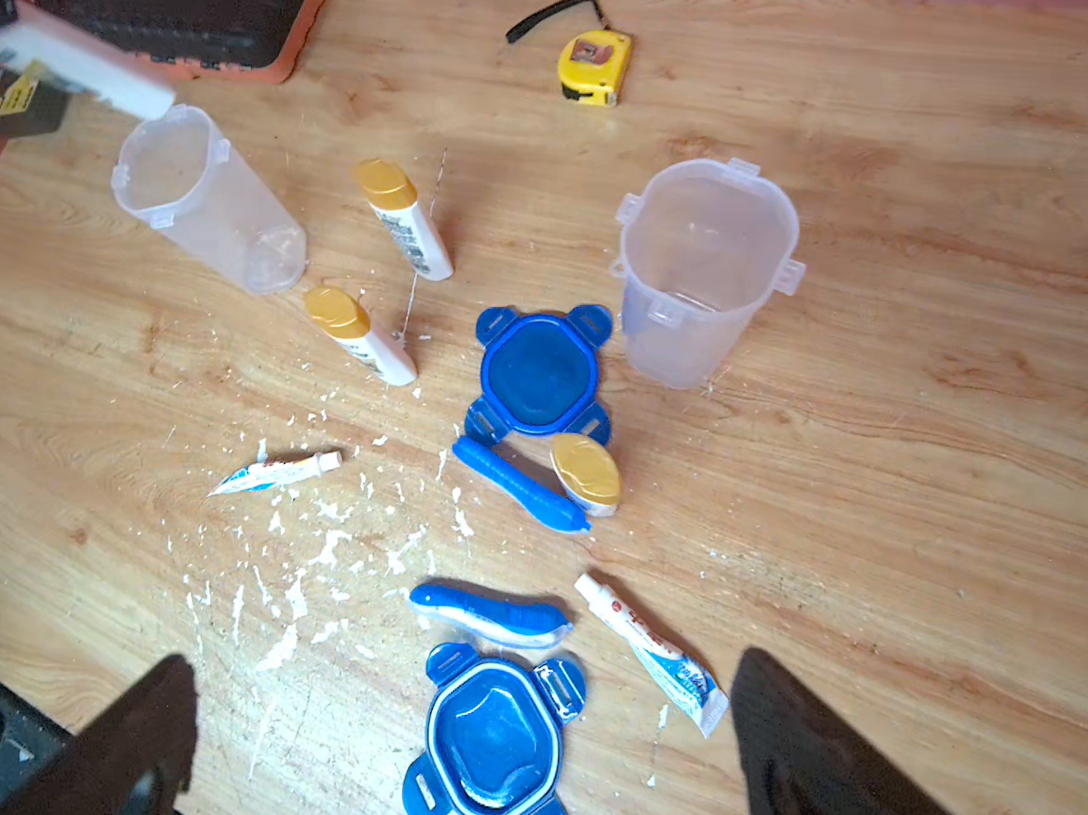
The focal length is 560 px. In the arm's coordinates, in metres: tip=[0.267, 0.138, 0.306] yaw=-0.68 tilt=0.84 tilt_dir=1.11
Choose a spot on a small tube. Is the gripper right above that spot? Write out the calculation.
Small tube: at (337, 310)
Going straight down, the gripper lands at: (574, 611)
Gap right in the picture ≈ -0.123 m
Gap up in the picture ≈ 0.157 m
Picture right, in the arm's axes = (cos(yaw), sin(yaw)) = (cos(-0.68), sin(-0.68)) = (0.778, -0.629)
Picture up, in the arm's axes = (-sin(yaw), cos(yaw)) = (0.629, 0.778)
Move = gap right × picture right + gap up × picture up = -0.123 × (0.778, -0.629) + 0.157 × (0.629, 0.778) = (0.003, 0.200) m
Target = tip + move = (0.267, 0.138) + (0.003, 0.200) = (0.270, 0.338) m
Distance to move = √(0.003² + 0.200²) = 0.200 m
Lined up (within 0.02 m)? 0.200 ≥ 0.02, so no
